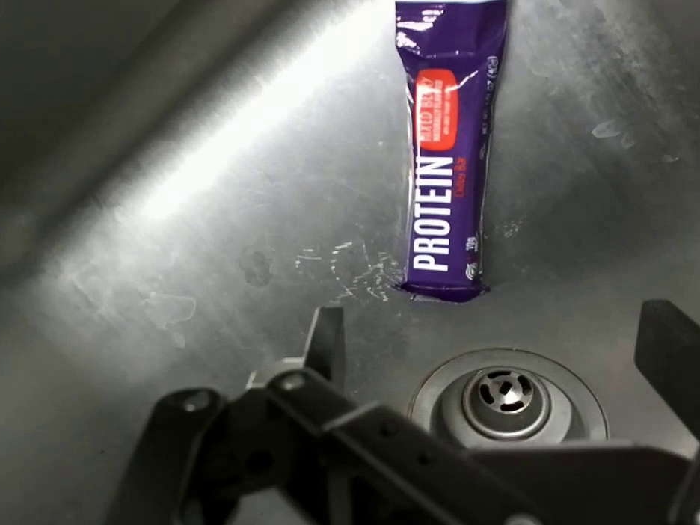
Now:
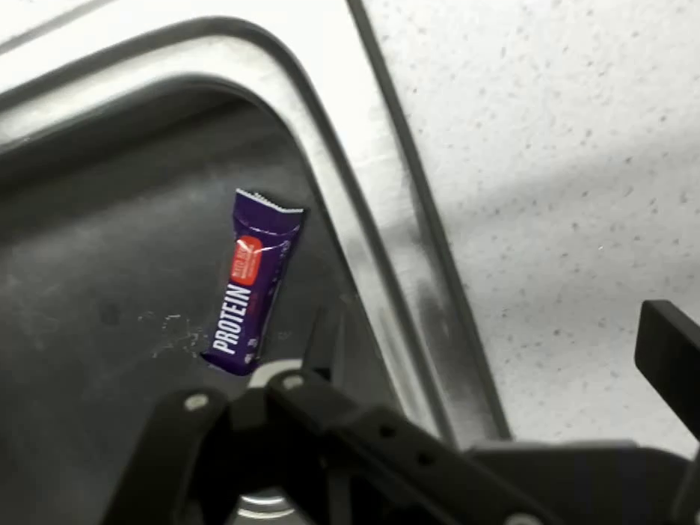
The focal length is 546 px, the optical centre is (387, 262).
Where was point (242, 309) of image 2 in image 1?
[446, 192]
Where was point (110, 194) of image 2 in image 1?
[213, 81]
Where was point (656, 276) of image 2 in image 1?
out of view
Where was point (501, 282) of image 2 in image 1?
out of view
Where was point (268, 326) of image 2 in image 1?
[484, 217]
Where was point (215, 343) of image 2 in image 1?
[416, 261]
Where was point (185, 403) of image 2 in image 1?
on the gripper
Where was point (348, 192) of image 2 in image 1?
out of view
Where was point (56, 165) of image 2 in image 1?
[130, 42]
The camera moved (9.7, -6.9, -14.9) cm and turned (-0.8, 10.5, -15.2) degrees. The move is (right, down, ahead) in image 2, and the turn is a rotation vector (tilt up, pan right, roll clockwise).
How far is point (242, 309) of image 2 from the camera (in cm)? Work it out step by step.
In image 1: (446, 192)
Lens distortion: small
Corrected for the turn = (446, 192) rotated by (0.8, -10.5, 15.2) degrees = (364, 189)
Disparity in x = 364 - 242 = 122 px
Pixels from centre = 364 - 387 = -23 px
Depth = (focal length * move right - pixels from centre * move ahead) / disparity = (546 * 9.7 - (-23) * (-14.9)) / 122 = (5296.2 - 342.7) / 122 = 4953.5 / 122 = 40.6 cm
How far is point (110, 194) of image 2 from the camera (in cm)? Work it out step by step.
In image 1: (213, 81)
Lens distortion: small
Corrected for the turn = (213, 81) rotated by (0.8, -10.5, 15.2) degrees = (156, 3)
Disparity in y = 3 - 194 = -191 px
Pixels from centre = 3 - 262 = -259 px
Depth = (focal length * move down - pixels from centre * move ahead) / disparity = (546 * (-6.9) - (-259) * (-14.9)) / (-191) = (-3767.4 - 3859.1) / (-191) = -7626.5 / (-191) = 39.9 cm
